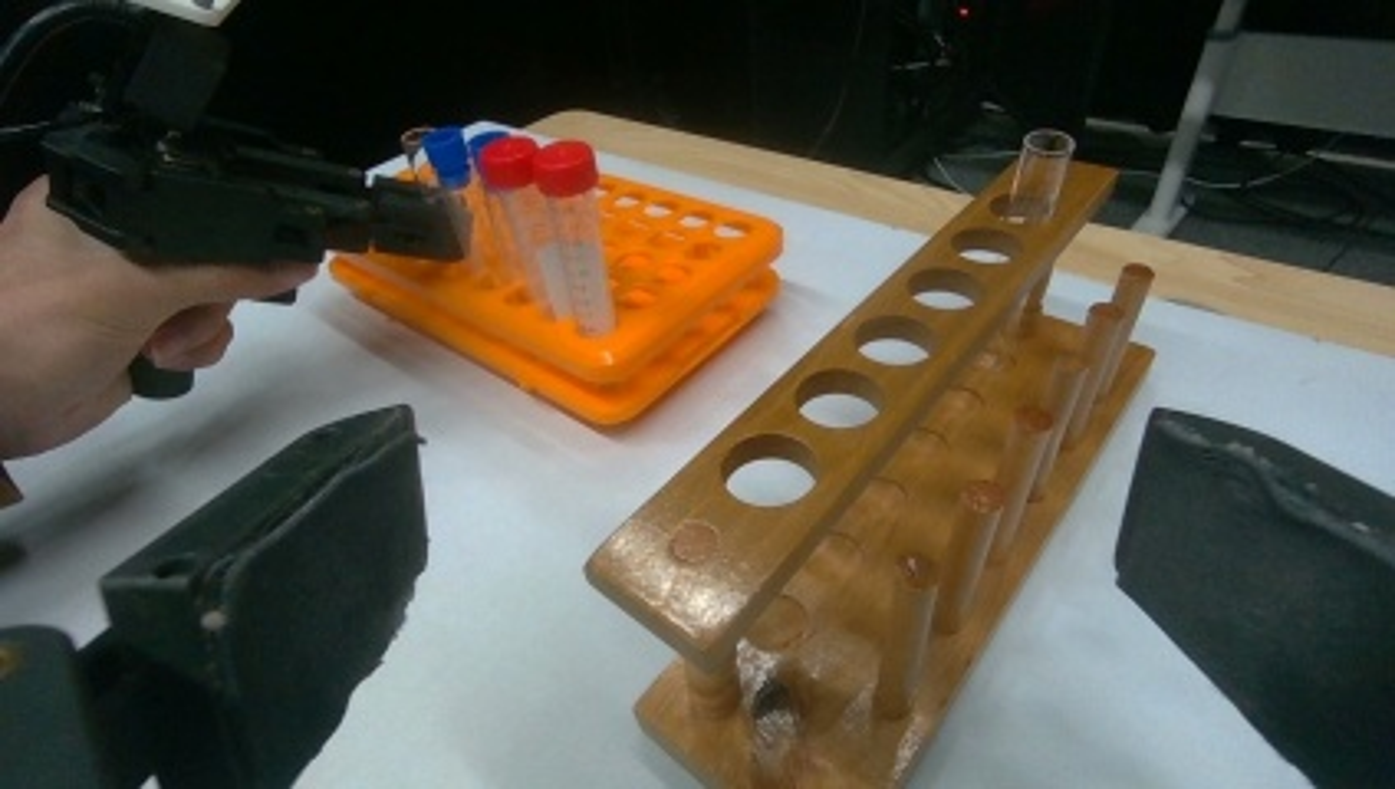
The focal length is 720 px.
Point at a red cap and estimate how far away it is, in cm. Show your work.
Position in the image: (564, 162)
Edges: (534, 169), (597, 169)
Apparent size = 597 - 534 = 63 px
Physical size ≈ 2.0 cm
Depth = focal length × physical size / apparent size = 720 × 2.0 / 63 = 22.9 cm
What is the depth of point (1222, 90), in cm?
134.7
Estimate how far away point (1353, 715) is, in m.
0.062
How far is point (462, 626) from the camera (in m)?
0.241
